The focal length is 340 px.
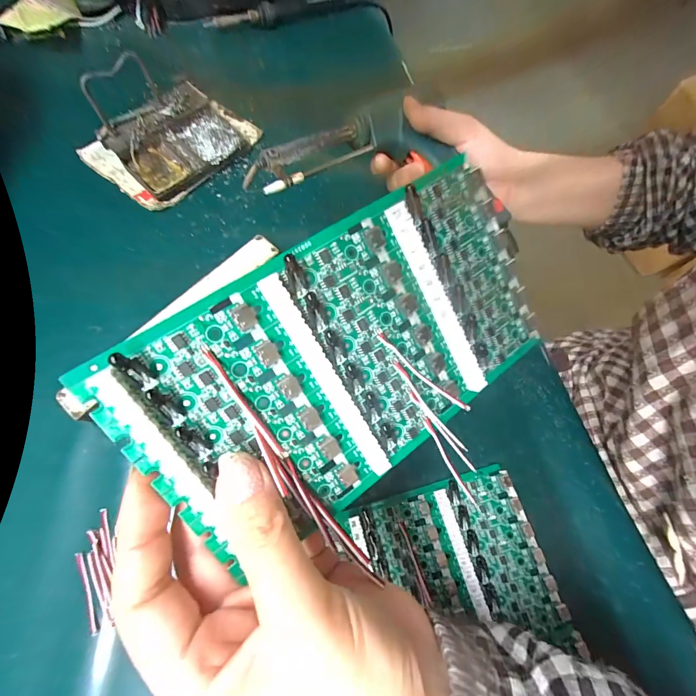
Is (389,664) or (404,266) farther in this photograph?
(404,266)

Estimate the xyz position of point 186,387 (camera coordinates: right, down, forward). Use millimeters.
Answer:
(-59, 14, 125)

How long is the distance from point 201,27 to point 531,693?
2.104 ft

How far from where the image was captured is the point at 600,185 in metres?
0.312

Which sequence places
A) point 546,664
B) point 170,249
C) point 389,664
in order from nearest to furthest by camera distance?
1. point 389,664
2. point 546,664
3. point 170,249

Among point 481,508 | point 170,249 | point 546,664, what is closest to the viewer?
point 546,664

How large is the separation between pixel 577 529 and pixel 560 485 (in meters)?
0.029

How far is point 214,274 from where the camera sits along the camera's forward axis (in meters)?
0.291

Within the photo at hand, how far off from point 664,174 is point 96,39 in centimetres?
62.2

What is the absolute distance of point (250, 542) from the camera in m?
0.114

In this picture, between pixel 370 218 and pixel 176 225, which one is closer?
pixel 370 218

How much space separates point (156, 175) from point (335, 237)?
11.63 inches

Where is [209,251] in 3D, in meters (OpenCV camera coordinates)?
(-0.129, -0.090, 0.320)

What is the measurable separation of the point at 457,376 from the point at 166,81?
0.476m

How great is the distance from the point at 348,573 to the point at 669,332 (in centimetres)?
22.9

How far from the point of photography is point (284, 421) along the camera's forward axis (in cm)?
14.0

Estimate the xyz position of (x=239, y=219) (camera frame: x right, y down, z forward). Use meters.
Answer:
(-0.105, -0.125, 0.334)

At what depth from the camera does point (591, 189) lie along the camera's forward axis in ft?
1.029

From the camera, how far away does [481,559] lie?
230 millimetres

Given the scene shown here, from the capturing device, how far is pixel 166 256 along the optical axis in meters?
0.315

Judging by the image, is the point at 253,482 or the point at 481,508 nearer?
the point at 253,482

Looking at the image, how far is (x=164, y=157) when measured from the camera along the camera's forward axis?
34.6 centimetres

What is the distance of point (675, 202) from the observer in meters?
0.296
